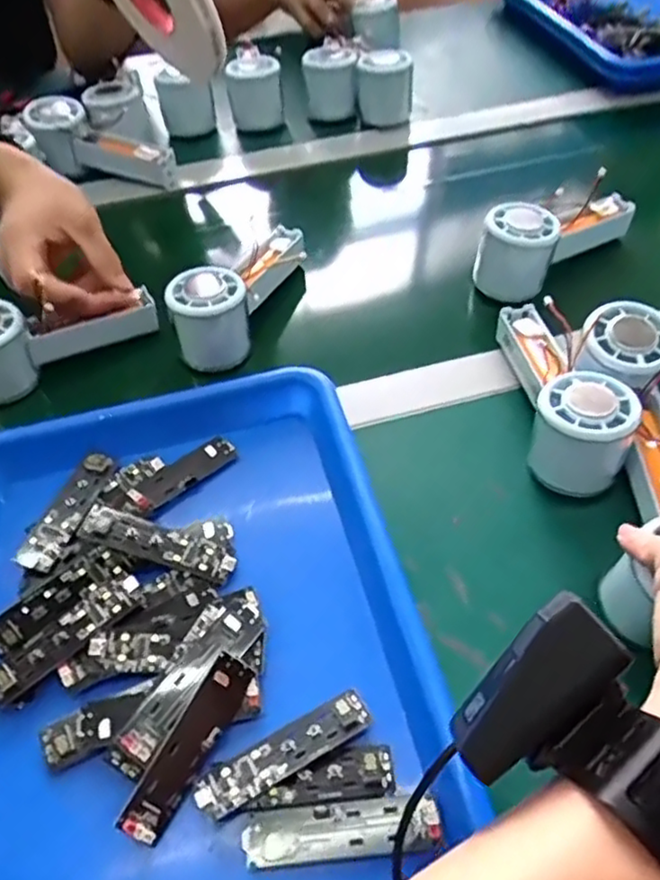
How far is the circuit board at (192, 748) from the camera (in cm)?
33.3
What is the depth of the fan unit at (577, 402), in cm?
44.9
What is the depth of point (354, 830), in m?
0.314
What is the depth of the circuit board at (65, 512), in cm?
41.9
